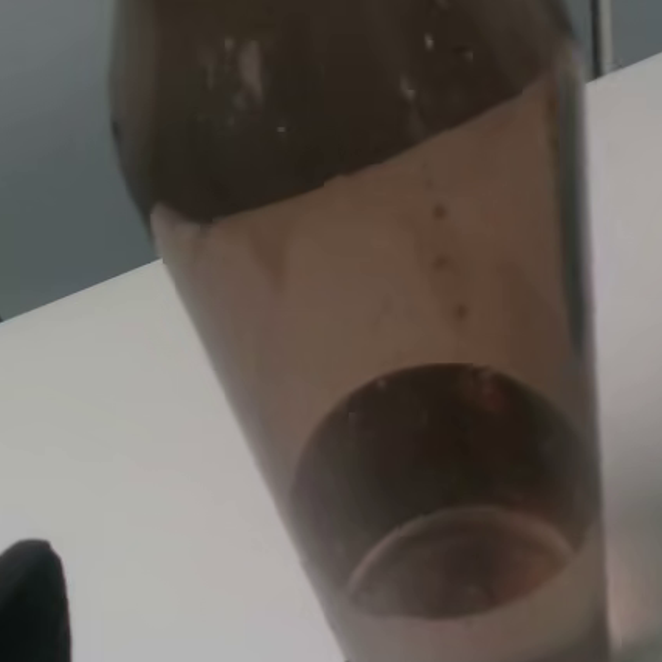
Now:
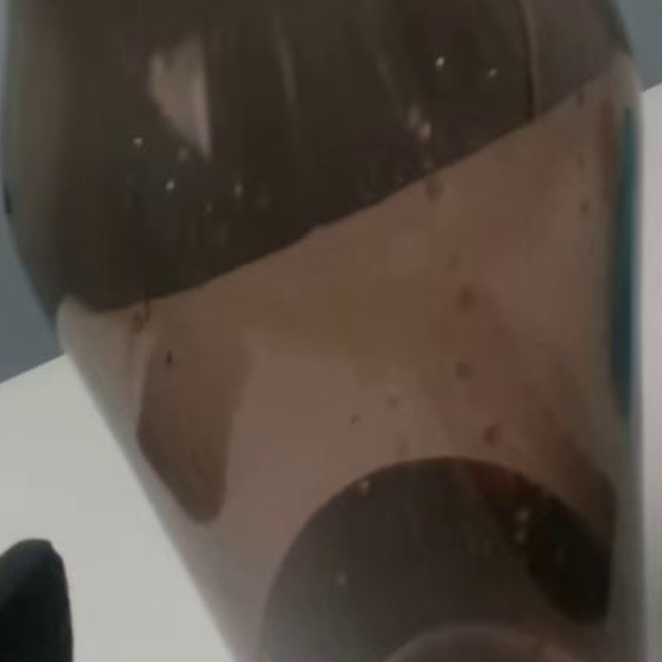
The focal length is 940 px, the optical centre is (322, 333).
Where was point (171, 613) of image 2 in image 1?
[212, 497]
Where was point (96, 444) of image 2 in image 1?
[149, 354]
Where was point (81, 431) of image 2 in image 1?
[136, 343]
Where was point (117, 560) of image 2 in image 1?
[166, 452]
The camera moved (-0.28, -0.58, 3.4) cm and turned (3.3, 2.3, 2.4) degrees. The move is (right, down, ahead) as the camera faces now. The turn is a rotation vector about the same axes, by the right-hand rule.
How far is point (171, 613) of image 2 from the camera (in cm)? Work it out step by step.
Match in image 1: (212, 497)
Lens distortion: small
Corrected for the turn = (212, 497) rotated by (-3.3, -2.3, -2.4) degrees = (180, 560)
Disparity in y = 560 - 613 = -53 px
Pixels from centre = 560 - 333 = 227 px
Depth = (focal length · move down - pixels from centre · move ahead) / disparity = (940 · (-0.58) - 227 · 3.4) / (-53) = (-545.2 - 771.8) / (-53) = -1317 / (-53) = 24.8 cm
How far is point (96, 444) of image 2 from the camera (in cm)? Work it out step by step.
Match in image 1: (149, 354)
Lens distortion: small
Corrected for the turn = (149, 354) rotated by (-3.3, -2.3, -2.4) degrees = (111, 417)
Disparity in y = 417 - 444 = -27 px
Pixels from centre = 417 - 333 = 84 px
Depth = (focal length · move down - pixels from centre · move ahead) / disparity = (940 · (-0.58) - 84 · 3.4) / (-27) = (-545.2 - 285.6) / (-27) = -830.8 / (-27) = 30.8 cm
